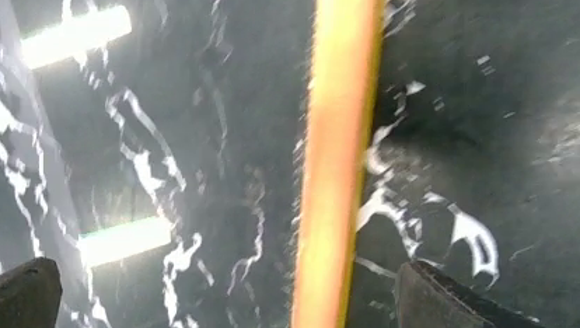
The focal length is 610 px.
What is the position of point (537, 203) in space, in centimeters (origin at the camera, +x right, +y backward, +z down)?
(8.1, -20.3, 1.3)

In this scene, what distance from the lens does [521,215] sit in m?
0.205

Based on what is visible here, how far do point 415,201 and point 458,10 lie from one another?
0.065 m

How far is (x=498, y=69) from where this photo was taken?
0.192 m

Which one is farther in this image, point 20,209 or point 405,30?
point 20,209

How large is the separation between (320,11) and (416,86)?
39 millimetres

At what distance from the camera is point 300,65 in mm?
209

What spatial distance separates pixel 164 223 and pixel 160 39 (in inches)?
2.92

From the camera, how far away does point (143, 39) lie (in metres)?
0.222

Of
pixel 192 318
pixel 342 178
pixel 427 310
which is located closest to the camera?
pixel 427 310

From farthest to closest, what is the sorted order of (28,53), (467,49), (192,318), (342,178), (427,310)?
(192,318), (28,53), (342,178), (467,49), (427,310)

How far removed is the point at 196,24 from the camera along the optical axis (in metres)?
0.214

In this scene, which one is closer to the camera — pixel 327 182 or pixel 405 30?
pixel 405 30

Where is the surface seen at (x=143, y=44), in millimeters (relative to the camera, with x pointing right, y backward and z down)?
(-54, -222, -44)

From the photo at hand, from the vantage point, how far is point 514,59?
190 mm

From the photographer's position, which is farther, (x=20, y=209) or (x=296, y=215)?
(x=20, y=209)

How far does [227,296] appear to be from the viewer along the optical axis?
250 millimetres

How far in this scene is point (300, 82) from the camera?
0.211 metres

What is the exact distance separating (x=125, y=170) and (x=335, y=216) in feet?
0.287

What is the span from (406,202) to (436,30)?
0.194ft

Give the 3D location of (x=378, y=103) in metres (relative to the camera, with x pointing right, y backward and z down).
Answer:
(0.029, -0.206, -0.020)

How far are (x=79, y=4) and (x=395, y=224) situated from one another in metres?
0.141

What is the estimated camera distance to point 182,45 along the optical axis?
21.8cm
